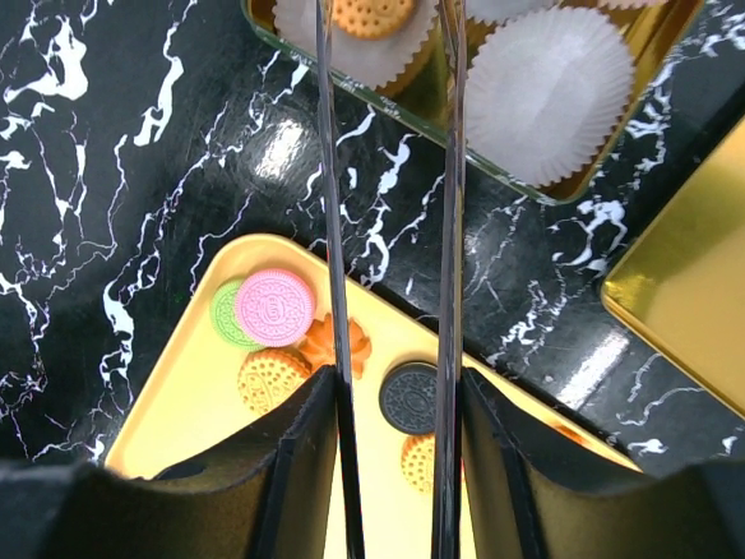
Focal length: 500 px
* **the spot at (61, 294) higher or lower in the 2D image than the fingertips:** higher
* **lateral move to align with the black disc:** 5 mm right
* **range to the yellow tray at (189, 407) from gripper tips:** 221 mm
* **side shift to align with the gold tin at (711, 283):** 179 mm right
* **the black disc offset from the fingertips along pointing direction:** 75 mm
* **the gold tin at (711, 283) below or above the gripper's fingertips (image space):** above
